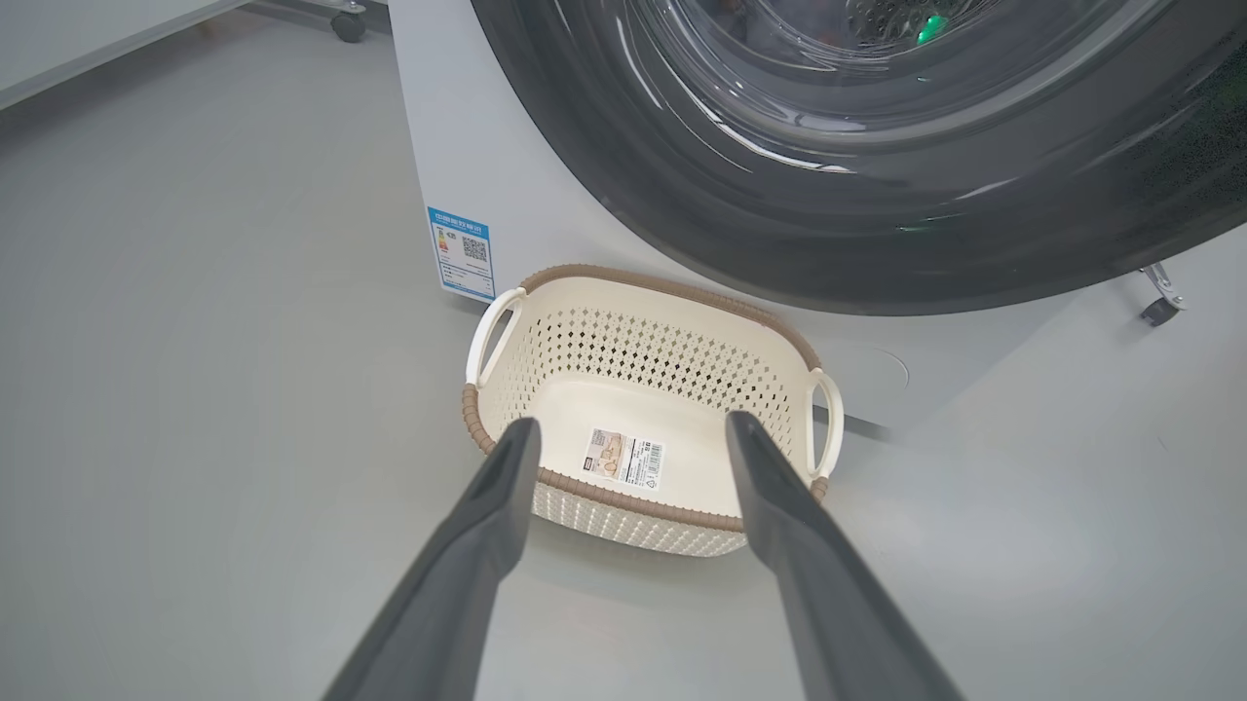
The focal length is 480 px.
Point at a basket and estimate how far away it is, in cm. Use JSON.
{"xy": [642, 342], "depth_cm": 49.3}
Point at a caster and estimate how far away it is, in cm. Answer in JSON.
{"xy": [1159, 311], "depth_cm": 81.5}
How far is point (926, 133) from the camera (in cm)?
31.0
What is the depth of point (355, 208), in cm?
63.2
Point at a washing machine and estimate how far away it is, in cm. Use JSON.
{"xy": [439, 128], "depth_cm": 39.4}
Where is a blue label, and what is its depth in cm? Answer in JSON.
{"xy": [461, 251], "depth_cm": 49.2}
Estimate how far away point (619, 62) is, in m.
0.322
